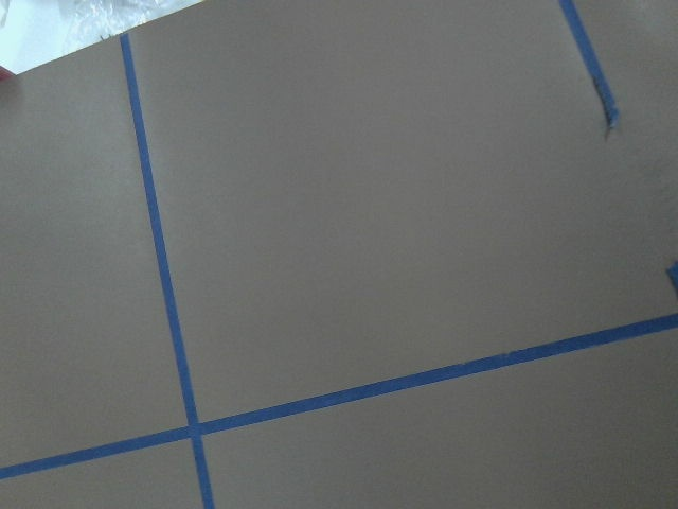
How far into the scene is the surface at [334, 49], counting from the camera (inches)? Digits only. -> 16.2
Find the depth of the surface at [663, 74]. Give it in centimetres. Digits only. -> 37.1
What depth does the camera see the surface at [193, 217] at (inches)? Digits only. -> 16.6
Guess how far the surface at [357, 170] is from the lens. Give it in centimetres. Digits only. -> 40.2
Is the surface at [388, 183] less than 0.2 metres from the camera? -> Nope.
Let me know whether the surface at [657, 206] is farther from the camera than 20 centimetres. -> Yep.
